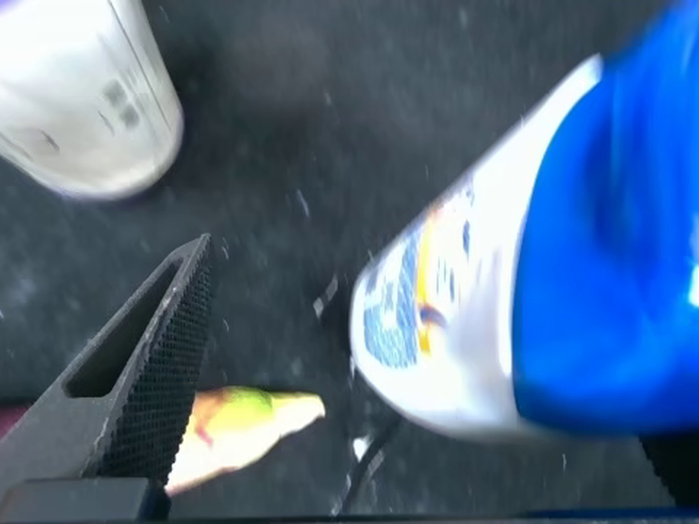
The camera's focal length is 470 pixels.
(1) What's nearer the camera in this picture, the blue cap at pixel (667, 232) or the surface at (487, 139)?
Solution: blue cap at pixel (667, 232)
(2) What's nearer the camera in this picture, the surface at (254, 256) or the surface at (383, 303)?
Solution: surface at (383, 303)
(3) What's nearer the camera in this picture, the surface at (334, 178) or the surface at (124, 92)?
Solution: surface at (124, 92)
